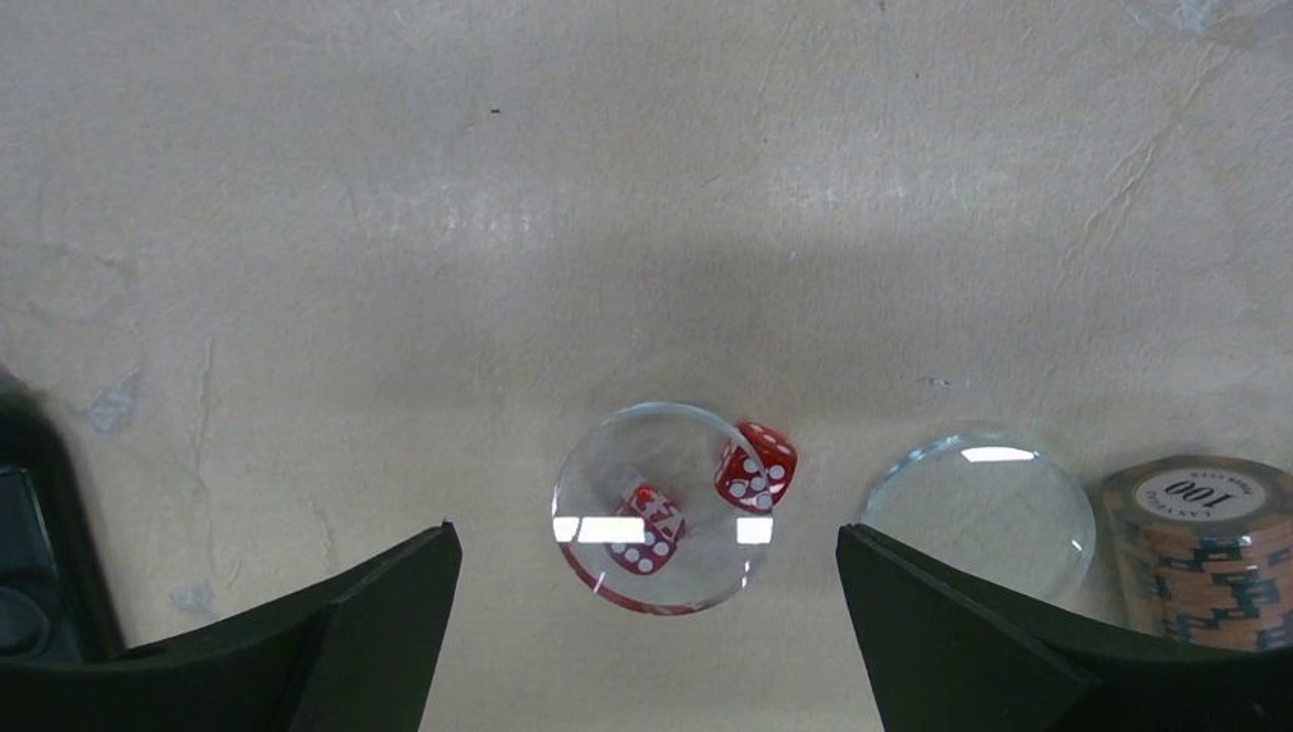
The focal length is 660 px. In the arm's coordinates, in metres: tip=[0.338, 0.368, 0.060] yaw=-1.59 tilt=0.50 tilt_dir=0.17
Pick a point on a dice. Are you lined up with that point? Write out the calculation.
Dice: at (752, 491)
Where the gripper would land: (665, 457)
Gap right in the image ≈ 0.024 m
Gap up in the image ≈ -0.002 m
Image right, in the arm's axes = (cos(yaw), sin(yaw)) = (cos(-1.59), sin(-1.59)) = (-0.019, -1.000)
Image up, in the arm's axes = (-sin(yaw), cos(yaw)) = (1.000, -0.019)
Move = gap right · image right + gap up · image up = 0.024 · (-0.019, -1.000) + (-0.002) · (1.000, -0.019) = (-0.002, -0.024) m
New position = tip + move = (0.338, 0.368) + (-0.002, -0.024) = (0.336, 0.344) m
Length of the move = √((-0.002)² + (-0.024)²) = 0.024 m
Lined up (within 0.02 m)? 0.024 ≥ 0.02, so no
